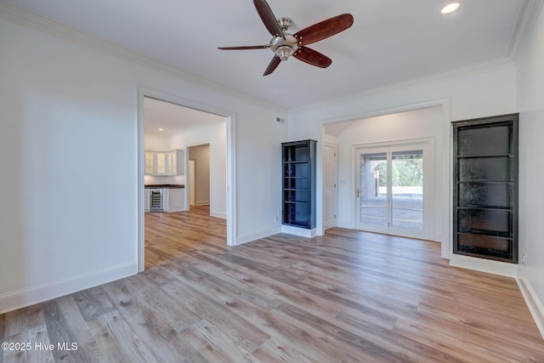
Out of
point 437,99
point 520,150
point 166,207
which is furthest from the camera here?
point 166,207

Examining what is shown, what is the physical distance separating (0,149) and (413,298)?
426 cm

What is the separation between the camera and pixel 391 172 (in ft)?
16.9

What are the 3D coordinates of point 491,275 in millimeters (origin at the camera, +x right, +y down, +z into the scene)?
(2803, 1203, 2924)

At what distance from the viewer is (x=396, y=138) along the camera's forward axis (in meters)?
5.00

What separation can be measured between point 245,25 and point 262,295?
9.34ft

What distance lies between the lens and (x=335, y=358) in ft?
5.24

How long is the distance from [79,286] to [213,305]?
5.21ft

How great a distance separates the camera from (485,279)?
283 cm

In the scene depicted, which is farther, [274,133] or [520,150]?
[274,133]

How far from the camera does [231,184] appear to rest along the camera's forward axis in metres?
4.27

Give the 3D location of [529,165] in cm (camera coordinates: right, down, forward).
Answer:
(268, -17, 239)

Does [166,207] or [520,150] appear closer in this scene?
[520,150]

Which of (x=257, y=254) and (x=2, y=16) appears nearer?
(x=2, y=16)

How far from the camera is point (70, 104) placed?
2.49 metres

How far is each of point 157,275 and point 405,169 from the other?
504cm

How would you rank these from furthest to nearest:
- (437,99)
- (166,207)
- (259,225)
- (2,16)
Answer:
(166,207)
(259,225)
(437,99)
(2,16)

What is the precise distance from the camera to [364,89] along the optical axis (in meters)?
4.11

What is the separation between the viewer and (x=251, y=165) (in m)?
4.61

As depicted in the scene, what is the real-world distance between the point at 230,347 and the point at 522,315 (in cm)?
261

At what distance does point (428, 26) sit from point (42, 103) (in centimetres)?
406

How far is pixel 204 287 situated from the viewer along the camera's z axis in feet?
8.58

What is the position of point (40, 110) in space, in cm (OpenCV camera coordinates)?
(-234, -71, 232)
